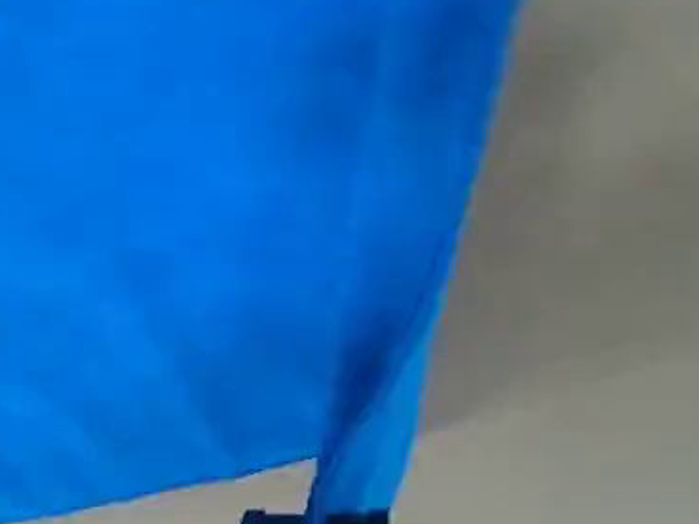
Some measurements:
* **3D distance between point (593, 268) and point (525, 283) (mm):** 24
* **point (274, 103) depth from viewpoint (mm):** 245
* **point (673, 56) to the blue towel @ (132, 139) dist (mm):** 178
